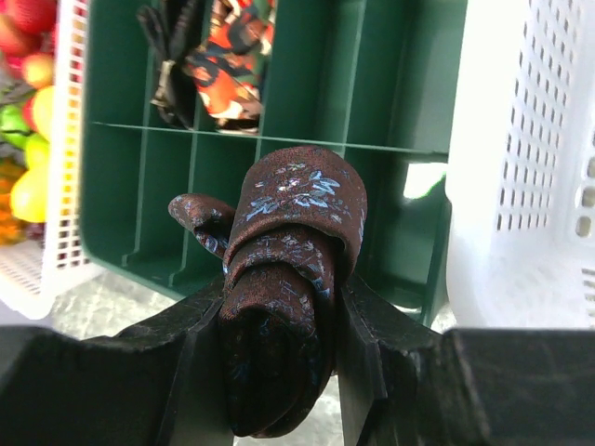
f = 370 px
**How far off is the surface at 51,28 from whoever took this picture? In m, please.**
0.330 metres

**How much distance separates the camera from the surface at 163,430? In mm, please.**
64 millimetres

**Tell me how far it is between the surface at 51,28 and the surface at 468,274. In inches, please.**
15.8 inches

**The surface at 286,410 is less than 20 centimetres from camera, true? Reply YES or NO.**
YES

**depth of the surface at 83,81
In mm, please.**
298 millimetres

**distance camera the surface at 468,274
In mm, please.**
134 millimetres

